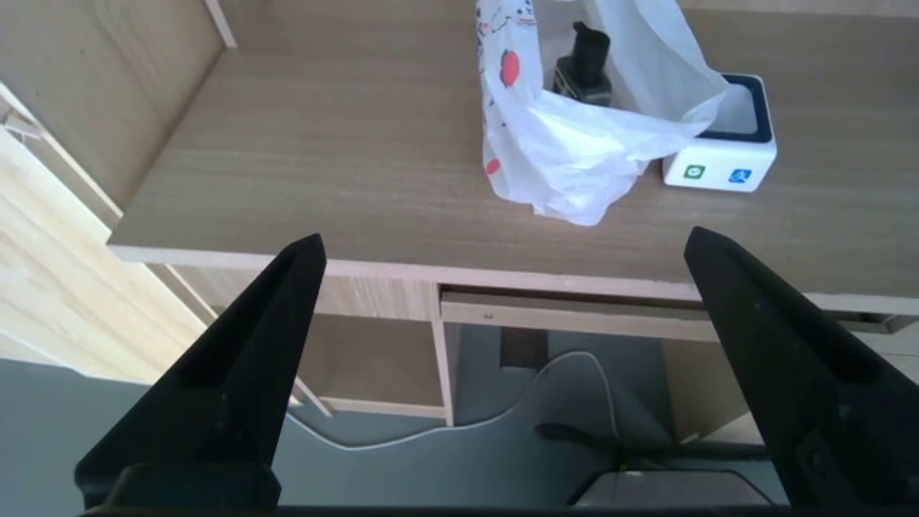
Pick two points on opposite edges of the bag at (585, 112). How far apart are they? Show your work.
Physical size ≈ 20.1 cm
Edges: (484, 112), (717, 112)
Size in pixels = 717 - 484 = 233 px
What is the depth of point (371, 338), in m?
1.026
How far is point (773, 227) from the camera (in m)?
0.464
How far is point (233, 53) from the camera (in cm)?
62.2
